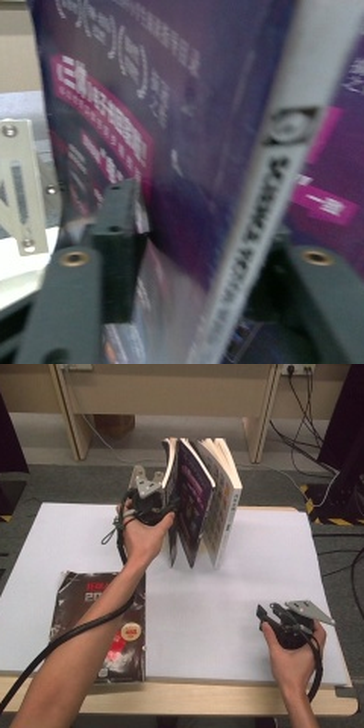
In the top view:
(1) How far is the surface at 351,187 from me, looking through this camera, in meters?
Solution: Approx. 0.131 m.
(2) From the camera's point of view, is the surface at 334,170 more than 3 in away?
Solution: Yes.
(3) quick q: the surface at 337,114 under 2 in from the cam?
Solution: No.
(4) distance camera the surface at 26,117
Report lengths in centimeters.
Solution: Approx. 174.2 cm.
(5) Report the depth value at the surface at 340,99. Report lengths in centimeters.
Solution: Approx. 12.6 cm.
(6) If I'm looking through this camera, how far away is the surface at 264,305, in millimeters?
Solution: Approx. 82 mm.
